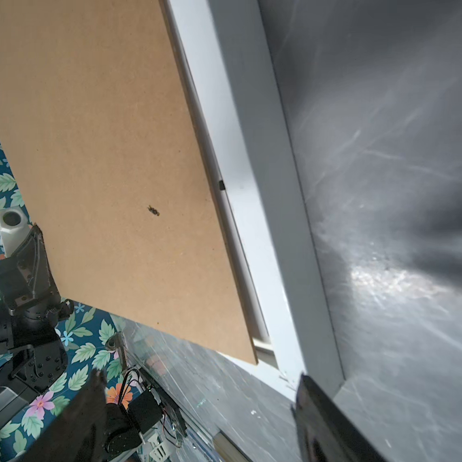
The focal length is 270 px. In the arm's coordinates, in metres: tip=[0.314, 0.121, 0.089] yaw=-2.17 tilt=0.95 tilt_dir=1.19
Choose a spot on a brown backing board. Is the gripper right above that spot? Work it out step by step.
Brown backing board: pixel (73, 64)
Going straight down, the gripper lands at: (290, 312)
Gap right in the image: about -0.151 m
Gap up in the image: about 0.075 m
Image right, in the arm's axes = (cos(yaw), sin(yaw)) = (cos(-2.17), sin(-2.17)) = (-0.564, -0.826)
Image up, in the arm's axes = (-sin(yaw), cos(yaw)) = (0.826, -0.564)
Move = gap right * image right + gap up * image up = -0.151 * (-0.564, -0.826) + 0.075 * (0.826, -0.564) = (0.147, 0.082) m
New position = tip + move = (0.314, 0.121) + (0.147, 0.082) = (0.461, 0.203) m
Length of the move = sqrt(0.147^2 + 0.082^2) = 0.168 m
Lined up (within 0.02 m)? 0.168 >= 0.02, so no
